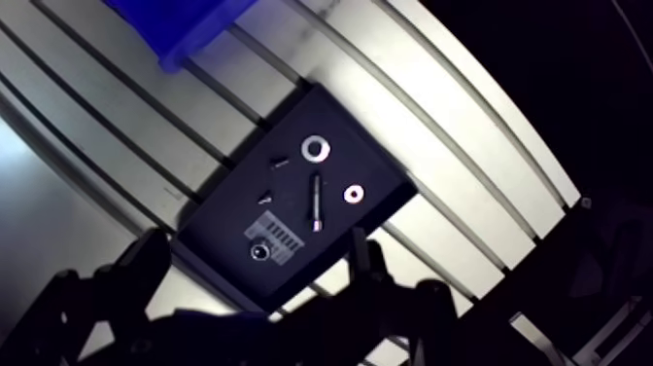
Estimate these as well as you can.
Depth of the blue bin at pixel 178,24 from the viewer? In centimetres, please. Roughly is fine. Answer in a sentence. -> The blue bin at pixel 178,24 has a depth from the camera of 29 cm.
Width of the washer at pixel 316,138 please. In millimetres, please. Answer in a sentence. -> Edge to edge, the washer at pixel 316,138 spans 25 mm.
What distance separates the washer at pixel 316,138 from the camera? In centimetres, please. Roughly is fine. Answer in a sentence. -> The distance from the camera to the washer at pixel 316,138 is 32 cm.
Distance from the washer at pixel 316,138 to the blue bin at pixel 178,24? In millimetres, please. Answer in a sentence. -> The blue bin at pixel 178,24 and the washer at pixel 316,138 sit about 164 mm from each other.
